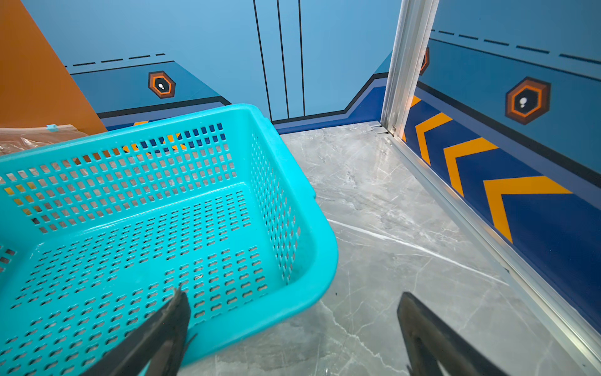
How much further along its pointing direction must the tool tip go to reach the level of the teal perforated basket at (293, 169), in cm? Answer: about 8.5 cm
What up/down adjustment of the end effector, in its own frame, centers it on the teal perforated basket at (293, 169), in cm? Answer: up by 2.6 cm
